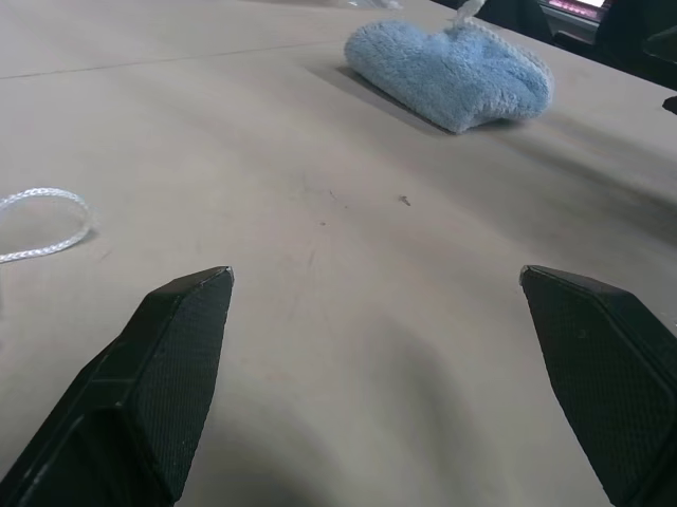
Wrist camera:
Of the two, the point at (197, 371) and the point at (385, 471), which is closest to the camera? The point at (197, 371), it seems.
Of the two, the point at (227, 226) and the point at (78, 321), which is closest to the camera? The point at (78, 321), it seems.
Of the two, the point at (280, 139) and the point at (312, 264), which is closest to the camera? The point at (312, 264), it seems.
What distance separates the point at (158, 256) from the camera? Its depth is about 149 mm.
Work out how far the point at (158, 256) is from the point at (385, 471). The distance is about 103 mm.
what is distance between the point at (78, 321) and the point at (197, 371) Looks like 68 mm.
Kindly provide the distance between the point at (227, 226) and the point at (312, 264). It comes to 38 mm.
